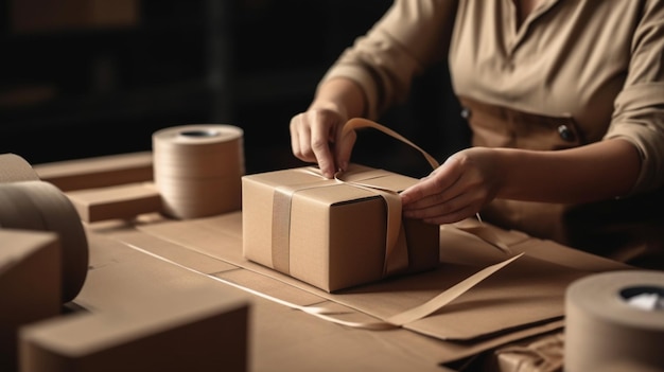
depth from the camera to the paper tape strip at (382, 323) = 6.2 feet
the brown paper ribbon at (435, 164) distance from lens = 7.3 feet
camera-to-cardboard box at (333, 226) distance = 6.5 feet
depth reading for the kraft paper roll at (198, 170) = 7.8 feet
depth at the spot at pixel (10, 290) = 5.7 feet
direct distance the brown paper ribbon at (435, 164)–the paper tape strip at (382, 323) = 1.3 feet
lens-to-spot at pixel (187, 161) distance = 7.8 feet
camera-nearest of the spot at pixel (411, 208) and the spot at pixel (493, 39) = the spot at pixel (411, 208)
